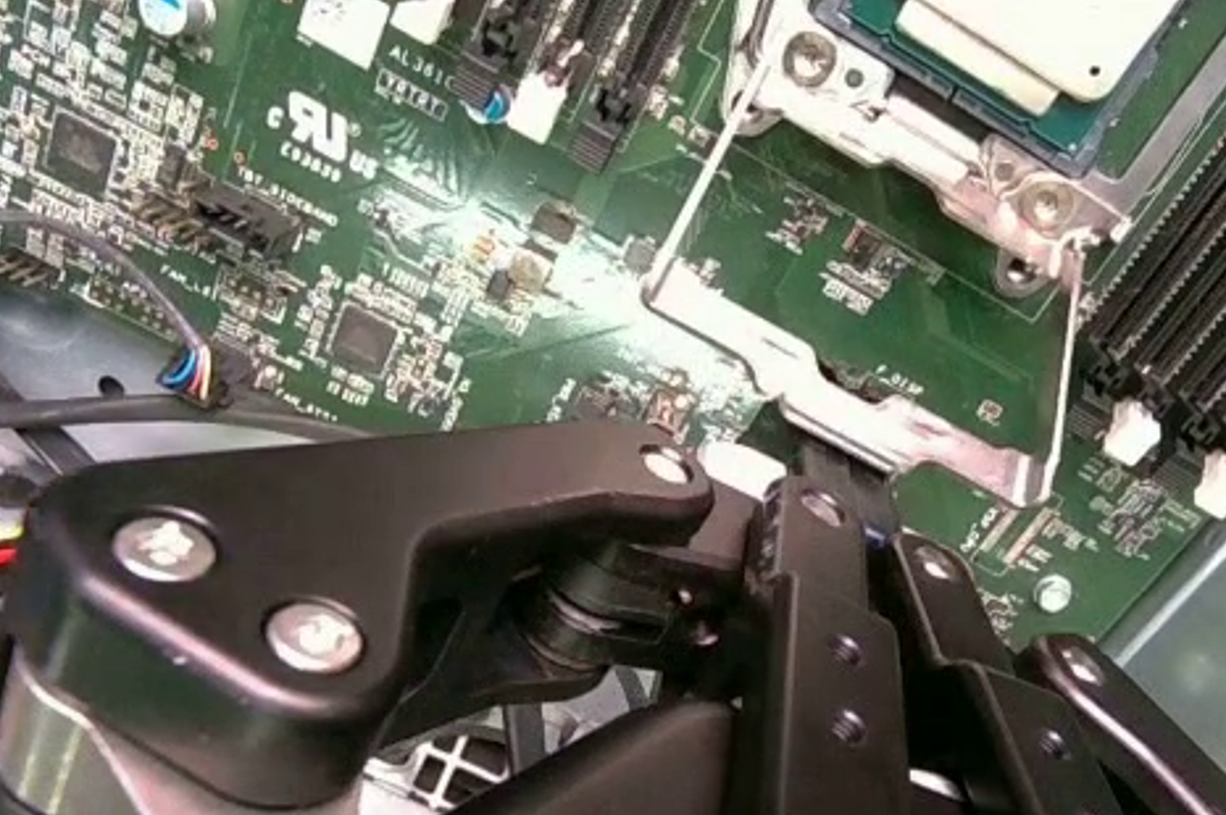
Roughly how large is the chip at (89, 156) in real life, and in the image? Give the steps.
Actual size ≈ 1.2 cm
Edge pixels: (48, 143), (113, 165)
Size in the image = √((113 - 48)² + (165 - 143)²) = 69 px
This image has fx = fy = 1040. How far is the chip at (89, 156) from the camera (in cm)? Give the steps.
Distance = focal length × actual size / size in the image = 1040 × 1.2 / 69 = 18.1 cm
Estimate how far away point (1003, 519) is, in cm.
21.0
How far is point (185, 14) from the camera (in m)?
0.17
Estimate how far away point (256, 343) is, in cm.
20.3
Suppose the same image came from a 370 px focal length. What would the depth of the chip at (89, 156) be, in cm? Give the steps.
Distance = focal length × actual size / size in the image = 370 × 1.2 / 69 = 6.4 cm
